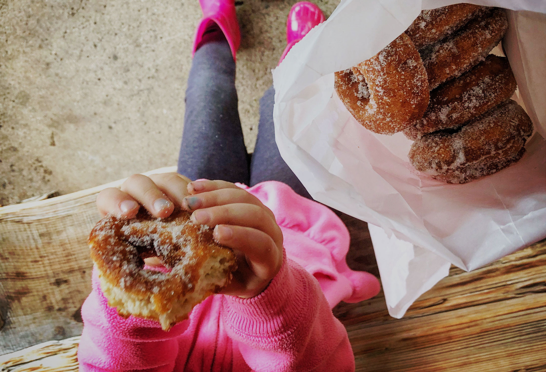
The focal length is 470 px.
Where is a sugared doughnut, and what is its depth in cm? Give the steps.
Position in the image: (176, 256)
Edge pixels: (91, 255), (231, 276)
Span in pixels = √((231 − 91)² + (276 − 255)²) = 142 px
Actual span ≈ 6.8 cm
Distance from the camera = focal length × actual span / span in pixels = 470 × 6.8 / 142 = 22.5 cm
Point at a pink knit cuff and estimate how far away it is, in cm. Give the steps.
Position in the image: (272, 304)
Edge pixels: (233, 329), (309, 280)
Span in pixels = √((309 − 233)² + (329 − 280)²) = 90 px
Actual span ≈ 5.6 cm
Distance from the camera = focal length × actual span / span in pixels = 470 × 5.6 / 90 = 29.2 cm
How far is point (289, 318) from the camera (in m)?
0.29
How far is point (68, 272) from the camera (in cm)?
39.8
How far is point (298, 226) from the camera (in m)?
0.39
